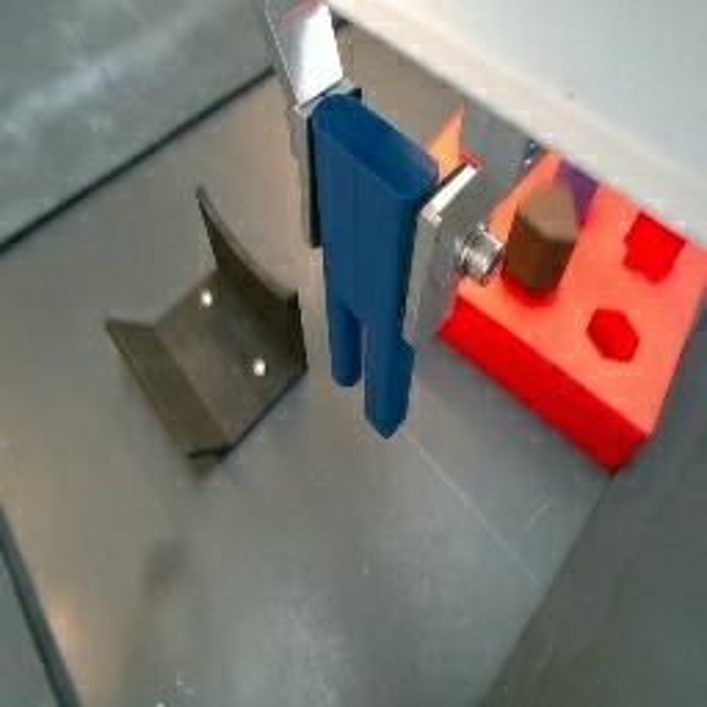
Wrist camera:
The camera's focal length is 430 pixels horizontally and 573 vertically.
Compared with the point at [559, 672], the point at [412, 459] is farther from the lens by 86 mm.
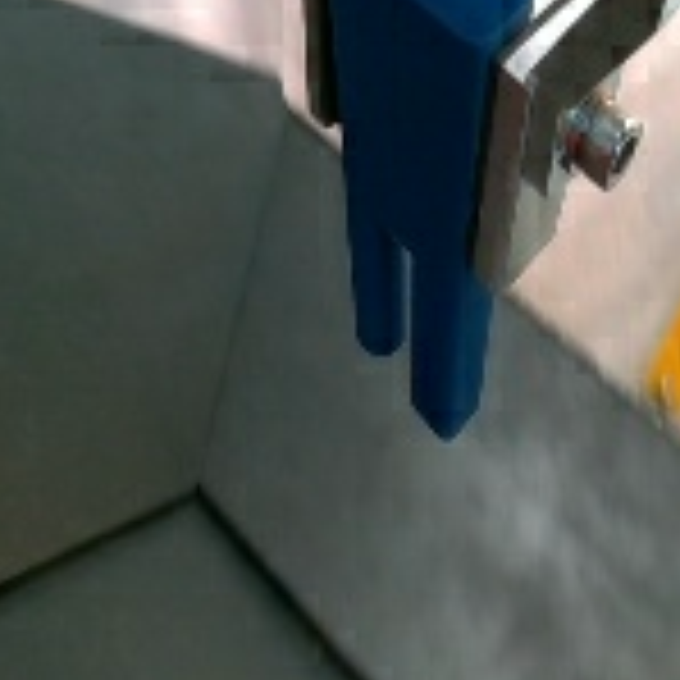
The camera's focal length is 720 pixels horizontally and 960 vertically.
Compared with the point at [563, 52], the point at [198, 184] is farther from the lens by 342 mm.
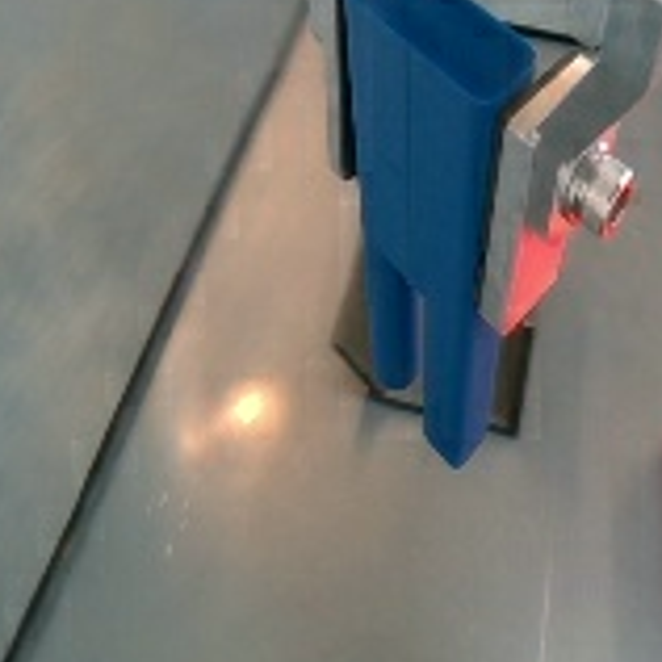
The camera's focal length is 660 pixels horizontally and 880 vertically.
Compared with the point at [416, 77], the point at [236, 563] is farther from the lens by 231 mm.
